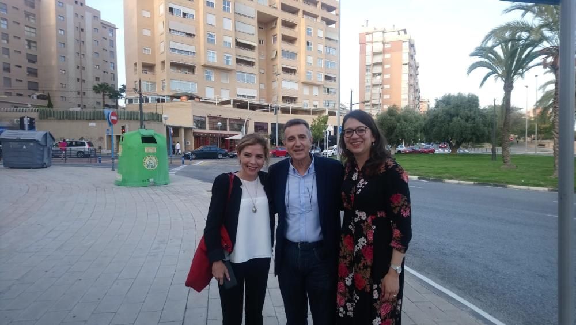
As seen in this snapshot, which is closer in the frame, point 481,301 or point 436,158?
point 481,301

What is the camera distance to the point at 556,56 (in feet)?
51.8

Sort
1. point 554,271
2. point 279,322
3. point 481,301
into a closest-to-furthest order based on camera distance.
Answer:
point 279,322 < point 481,301 < point 554,271

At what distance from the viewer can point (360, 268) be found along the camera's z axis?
212 cm

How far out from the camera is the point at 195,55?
50.3 meters

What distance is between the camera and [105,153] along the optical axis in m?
37.3

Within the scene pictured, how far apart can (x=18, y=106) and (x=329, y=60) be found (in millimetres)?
54136

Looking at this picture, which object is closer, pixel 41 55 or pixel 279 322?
pixel 279 322

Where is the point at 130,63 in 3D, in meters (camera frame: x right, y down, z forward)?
(-23.76, -14.98, 51.09)

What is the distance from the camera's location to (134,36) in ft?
162

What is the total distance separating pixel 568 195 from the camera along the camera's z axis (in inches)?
61.9

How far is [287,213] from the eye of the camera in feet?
7.68

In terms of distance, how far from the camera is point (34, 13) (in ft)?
190

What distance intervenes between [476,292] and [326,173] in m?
2.81

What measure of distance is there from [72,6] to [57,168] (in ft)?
195

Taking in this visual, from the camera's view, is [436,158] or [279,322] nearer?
[279,322]

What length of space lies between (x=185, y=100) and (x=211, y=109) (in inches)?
143

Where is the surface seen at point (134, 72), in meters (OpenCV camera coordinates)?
(-22.84, -13.33, 50.41)

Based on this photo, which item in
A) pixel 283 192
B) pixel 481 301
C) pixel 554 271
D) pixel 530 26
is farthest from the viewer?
pixel 530 26

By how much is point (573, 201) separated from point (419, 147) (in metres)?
57.2

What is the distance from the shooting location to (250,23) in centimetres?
5619

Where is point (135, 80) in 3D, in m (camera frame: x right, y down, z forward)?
(-22.50, -12.12, 50.03)

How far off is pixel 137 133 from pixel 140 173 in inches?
54.3
